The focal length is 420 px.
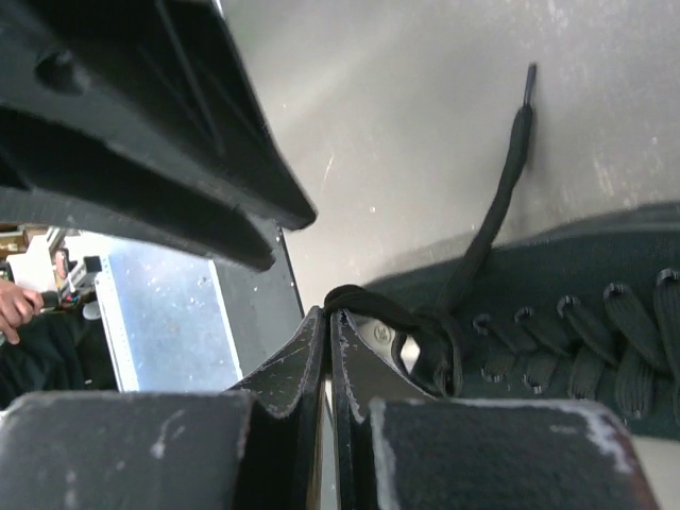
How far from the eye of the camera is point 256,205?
0.127 meters

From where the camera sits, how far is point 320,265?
0.324 m

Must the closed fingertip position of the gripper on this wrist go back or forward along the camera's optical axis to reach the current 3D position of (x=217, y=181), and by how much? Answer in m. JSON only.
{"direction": "back", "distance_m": 0.030}

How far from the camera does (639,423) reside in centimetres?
14.7

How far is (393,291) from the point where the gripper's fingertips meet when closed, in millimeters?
78

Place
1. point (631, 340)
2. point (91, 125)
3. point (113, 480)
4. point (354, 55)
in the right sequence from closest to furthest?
point (113, 480), point (91, 125), point (631, 340), point (354, 55)

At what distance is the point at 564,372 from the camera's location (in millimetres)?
154

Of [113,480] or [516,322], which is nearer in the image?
[113,480]

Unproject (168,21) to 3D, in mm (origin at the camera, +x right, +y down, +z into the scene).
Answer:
(-48, -66, 115)

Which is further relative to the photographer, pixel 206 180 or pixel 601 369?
pixel 601 369

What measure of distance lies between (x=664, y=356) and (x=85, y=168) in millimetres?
194

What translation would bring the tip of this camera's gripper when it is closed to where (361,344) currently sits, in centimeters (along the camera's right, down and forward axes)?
(0.9, 0.2, -4.3)

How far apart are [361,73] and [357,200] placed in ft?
0.268

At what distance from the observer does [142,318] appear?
605mm

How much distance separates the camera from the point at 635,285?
0.145 metres

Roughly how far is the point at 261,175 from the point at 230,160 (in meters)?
0.012

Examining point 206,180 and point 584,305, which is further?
point 584,305

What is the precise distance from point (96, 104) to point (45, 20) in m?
0.018

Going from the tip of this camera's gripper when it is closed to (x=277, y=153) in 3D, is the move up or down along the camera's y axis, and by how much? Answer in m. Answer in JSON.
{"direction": "up", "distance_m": 0.056}

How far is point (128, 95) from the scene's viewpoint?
0.323ft

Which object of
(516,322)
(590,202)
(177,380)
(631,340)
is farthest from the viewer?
(177,380)

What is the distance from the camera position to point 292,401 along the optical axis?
0.230ft

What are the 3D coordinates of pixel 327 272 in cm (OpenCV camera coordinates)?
(-0.9, 1.1, 31.9)

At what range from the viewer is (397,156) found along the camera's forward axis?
0.845 feet

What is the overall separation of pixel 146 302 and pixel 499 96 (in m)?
0.538

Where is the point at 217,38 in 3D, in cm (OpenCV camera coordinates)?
(-4.0, -7.1, 13.3)

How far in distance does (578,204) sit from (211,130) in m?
0.163
